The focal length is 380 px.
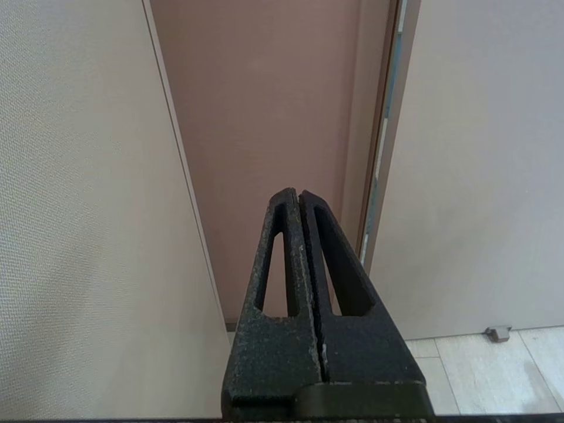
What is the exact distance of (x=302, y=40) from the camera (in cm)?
49.5

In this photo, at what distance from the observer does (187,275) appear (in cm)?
49.7

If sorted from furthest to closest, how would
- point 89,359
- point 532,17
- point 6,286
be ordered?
point 532,17 > point 89,359 > point 6,286

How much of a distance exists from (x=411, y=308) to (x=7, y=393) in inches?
28.76

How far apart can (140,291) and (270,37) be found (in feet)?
1.161

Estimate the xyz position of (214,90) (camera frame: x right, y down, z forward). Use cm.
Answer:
(-9.6, -17.1, 53.6)

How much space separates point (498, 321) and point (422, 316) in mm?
174

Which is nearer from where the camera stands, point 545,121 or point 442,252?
point 545,121

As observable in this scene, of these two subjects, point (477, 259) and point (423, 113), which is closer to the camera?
point (423, 113)

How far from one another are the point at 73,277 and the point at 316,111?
42.4 centimetres

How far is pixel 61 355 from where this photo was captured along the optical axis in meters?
0.209

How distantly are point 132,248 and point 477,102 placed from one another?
0.442 metres

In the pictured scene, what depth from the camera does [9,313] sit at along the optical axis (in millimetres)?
169

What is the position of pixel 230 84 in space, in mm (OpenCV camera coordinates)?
(-73, -177, 531)

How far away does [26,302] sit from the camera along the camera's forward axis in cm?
18.1

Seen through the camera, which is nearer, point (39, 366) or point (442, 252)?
point (39, 366)

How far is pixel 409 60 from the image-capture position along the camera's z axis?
0.449 meters

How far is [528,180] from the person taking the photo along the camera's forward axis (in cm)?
57.6

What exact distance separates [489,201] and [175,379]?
20.33 inches

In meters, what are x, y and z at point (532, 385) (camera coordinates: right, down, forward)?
(0.511, 0.356, 0.791)

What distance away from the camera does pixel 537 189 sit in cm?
59.0

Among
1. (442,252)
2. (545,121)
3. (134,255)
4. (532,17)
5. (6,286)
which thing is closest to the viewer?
(6,286)

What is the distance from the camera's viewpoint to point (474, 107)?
0.492 m
